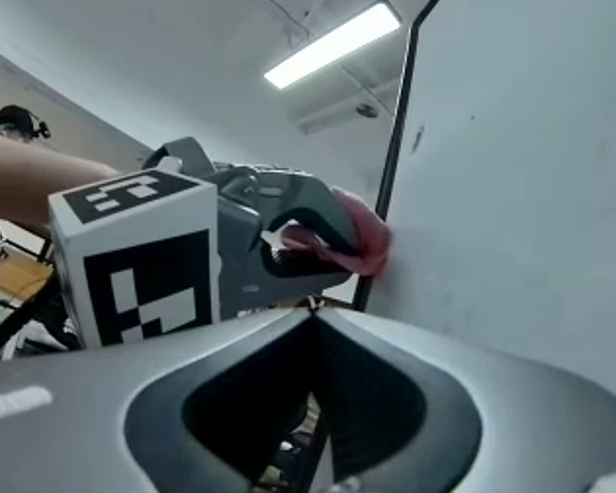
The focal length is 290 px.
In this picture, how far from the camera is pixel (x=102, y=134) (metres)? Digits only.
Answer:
2.709
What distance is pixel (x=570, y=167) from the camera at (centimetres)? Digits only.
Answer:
8.3
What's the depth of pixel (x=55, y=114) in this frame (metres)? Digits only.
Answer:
2.432
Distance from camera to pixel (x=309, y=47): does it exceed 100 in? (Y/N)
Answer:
N.
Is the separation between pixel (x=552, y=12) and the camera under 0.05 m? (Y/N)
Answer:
N.
